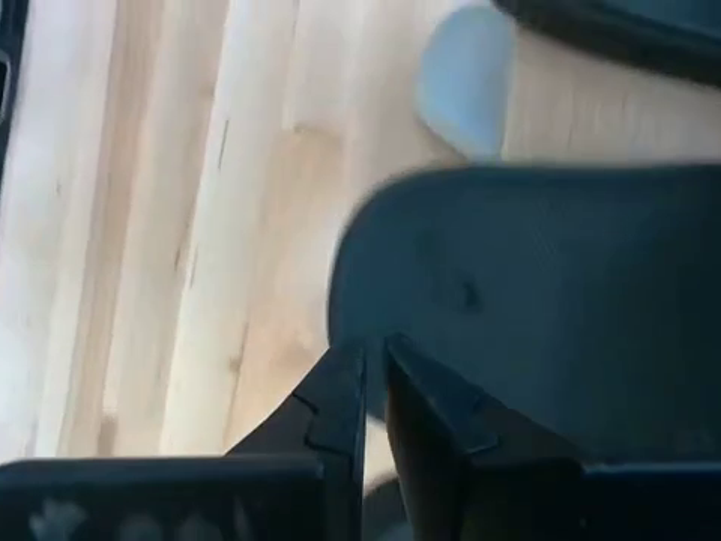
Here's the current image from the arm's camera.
Q1. Pixel (x=269, y=427) — depth?
A1. 65 mm

Q2. Tell me how far into the scene pixel (x=512, y=45) sits, measured from the camera.
A2. 291 mm

Q3. What's the depth of pixel (x=603, y=331) in this frame?
A3. 263 mm

Q4. Range to pixel (x=293, y=262)?
A4. 304 mm

Q5. Where along the depth axis is pixel (x=547, y=39), counting from the camera?
A5. 285 mm

Q6. Find the depth of pixel (x=667, y=286).
A6. 269 mm

Q7. At what distance from the camera does pixel (x=588, y=181) appear?
A7. 266 mm

Q8. How much distance lies between pixel (x=547, y=39) and pixel (x=588, y=181), point to point?
A8. 89 mm

